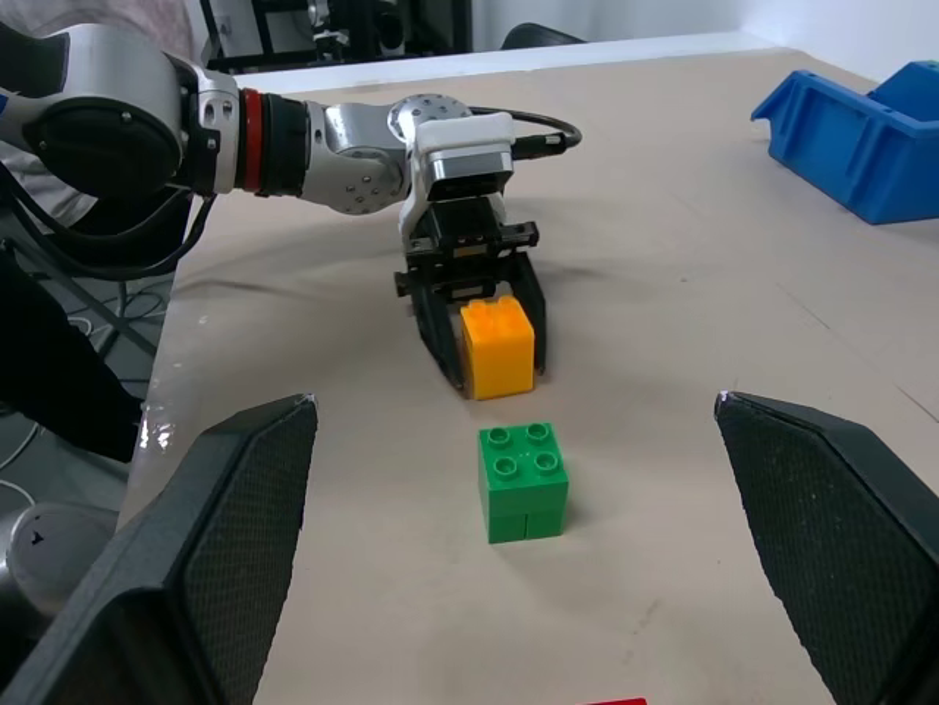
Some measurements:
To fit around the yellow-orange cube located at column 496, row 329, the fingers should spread 4 centimeters.
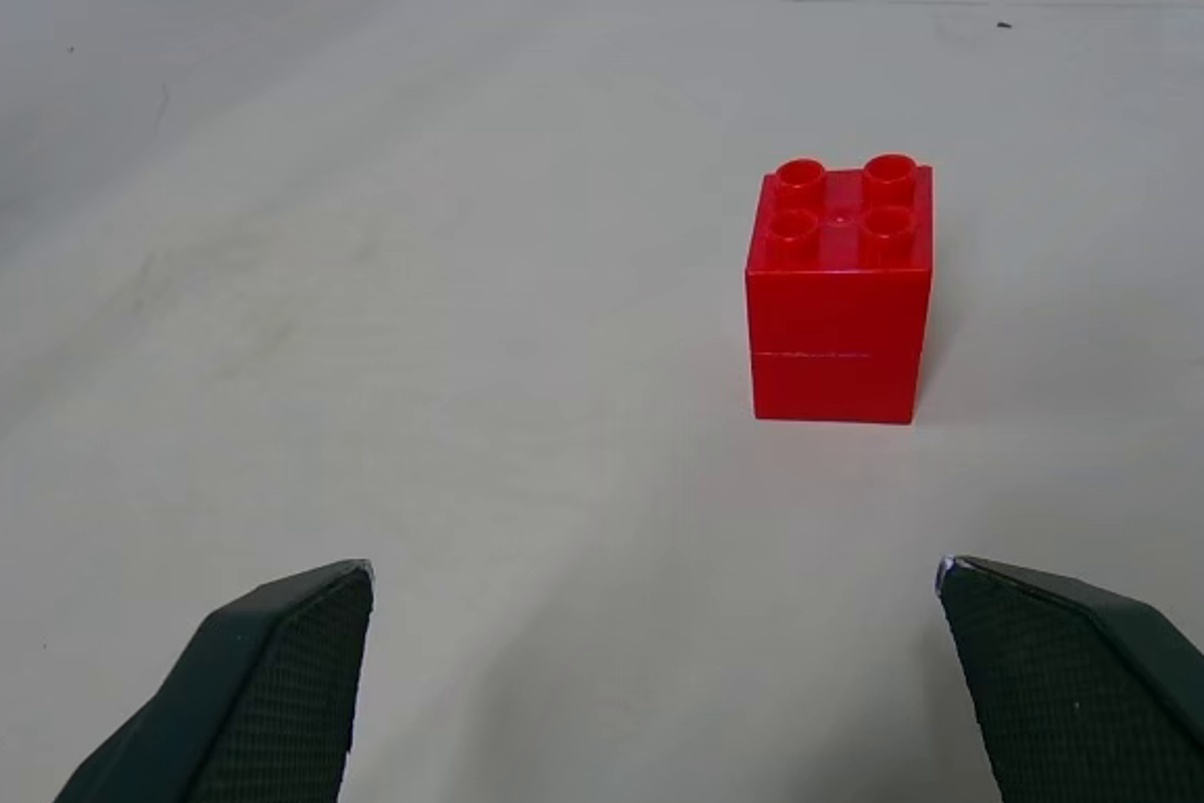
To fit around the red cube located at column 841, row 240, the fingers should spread 3 centimeters.
